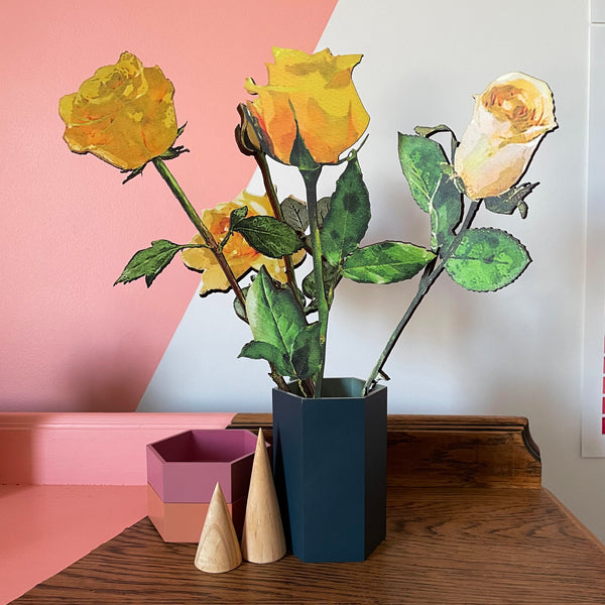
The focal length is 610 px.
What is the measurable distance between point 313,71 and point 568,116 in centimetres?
60

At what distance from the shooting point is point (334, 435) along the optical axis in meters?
0.59

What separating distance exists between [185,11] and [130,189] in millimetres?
298

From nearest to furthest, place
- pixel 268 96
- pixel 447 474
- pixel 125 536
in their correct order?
pixel 268 96 → pixel 125 536 → pixel 447 474

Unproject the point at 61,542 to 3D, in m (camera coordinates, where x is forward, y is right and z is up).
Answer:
(0.70, -0.28, -0.28)

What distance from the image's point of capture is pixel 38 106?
0.99 metres

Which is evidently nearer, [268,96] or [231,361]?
[268,96]

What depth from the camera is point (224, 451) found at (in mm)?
764

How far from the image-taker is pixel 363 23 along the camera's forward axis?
964mm

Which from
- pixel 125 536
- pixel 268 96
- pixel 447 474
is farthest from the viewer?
pixel 447 474

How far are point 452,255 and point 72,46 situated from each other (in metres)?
0.74

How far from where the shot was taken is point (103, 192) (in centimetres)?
99

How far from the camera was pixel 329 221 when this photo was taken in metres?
0.59

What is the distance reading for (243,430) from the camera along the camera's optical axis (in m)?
0.76

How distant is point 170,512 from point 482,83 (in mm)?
779

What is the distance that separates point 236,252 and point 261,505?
289mm

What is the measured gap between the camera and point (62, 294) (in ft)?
3.31

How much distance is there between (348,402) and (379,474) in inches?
3.9

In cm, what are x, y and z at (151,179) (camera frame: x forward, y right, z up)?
(99, -25, 20)

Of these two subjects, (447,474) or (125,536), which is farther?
(447,474)

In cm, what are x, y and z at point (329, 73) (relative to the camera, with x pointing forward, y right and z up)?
(53, 2, 20)

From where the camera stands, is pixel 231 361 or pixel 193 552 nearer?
pixel 193 552

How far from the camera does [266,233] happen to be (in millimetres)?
581
